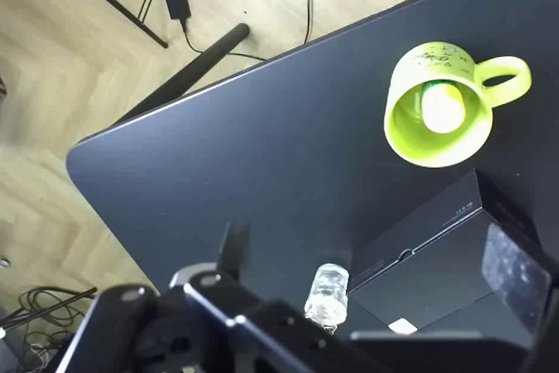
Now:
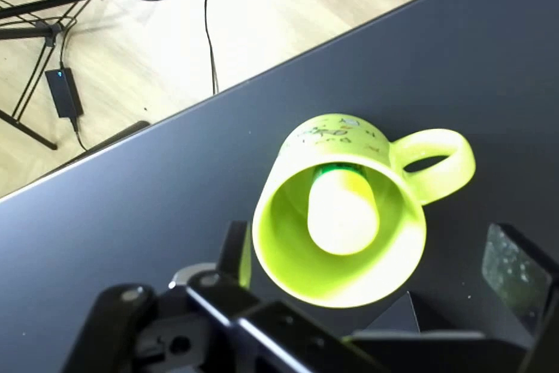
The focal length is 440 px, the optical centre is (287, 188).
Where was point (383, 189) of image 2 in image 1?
[467, 96]
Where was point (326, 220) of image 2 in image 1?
[433, 113]
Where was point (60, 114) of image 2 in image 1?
[172, 16]
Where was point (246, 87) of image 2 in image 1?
[377, 20]
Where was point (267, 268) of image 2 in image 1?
[392, 145]
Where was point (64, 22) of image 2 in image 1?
out of view
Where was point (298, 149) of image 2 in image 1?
[415, 68]
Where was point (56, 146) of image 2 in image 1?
[167, 44]
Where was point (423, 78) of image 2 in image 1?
[506, 18]
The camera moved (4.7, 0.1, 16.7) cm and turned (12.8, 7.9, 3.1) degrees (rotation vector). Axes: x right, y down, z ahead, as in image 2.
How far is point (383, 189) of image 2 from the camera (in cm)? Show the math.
Match in image 1: (467, 96)
Lens distortion: small
With the camera's turn undone = (467, 96) rotated by (-12.8, -7.9, -3.1) degrees = (394, 190)
Disparity in x = 394 - 383 = 11 px
Pixels from centre = 394 - 287 = 107 px
Depth = (focal length × move right - pixels from centre × move ahead) / disparity = (440 × 4.7 - 107 × 16.7) / 11 = (2068 - 1786.9) / 11 = 281.1 / 11 = 25.6 cm
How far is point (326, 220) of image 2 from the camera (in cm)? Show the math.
Match in image 1: (433, 113)
Lens distortion: small
With the camera's turn undone = (433, 113) rotated by (-12.8, -7.9, -3.1) degrees = (365, 207)
Disparity in x = 365 - 326 = 39 px
Pixels from centre = 365 - 287 = 78 px
Depth = (focal length × move right - pixels from centre × move ahead) / disparity = (440 × 4.7 - 78 × 16.7) / 39 = (2068 - 1302.6) / 39 = 765.4 / 39 = 19.6 cm
